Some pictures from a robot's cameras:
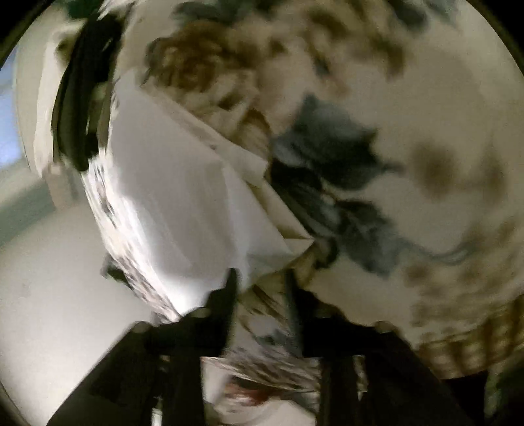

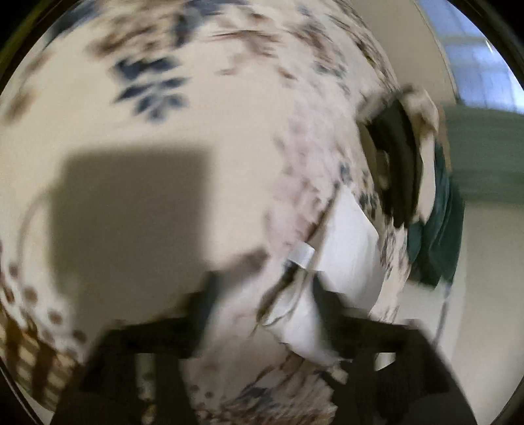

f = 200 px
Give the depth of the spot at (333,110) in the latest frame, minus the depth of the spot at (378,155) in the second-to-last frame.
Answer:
18.5 cm.
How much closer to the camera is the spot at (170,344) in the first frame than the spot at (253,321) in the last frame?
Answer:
11.2 cm.
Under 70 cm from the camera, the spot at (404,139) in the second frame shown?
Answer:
Yes.
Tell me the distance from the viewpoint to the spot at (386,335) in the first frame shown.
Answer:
5.6 cm.
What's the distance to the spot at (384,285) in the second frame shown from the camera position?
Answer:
54.1 cm.
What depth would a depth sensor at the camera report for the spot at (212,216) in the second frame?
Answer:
13.8 cm.
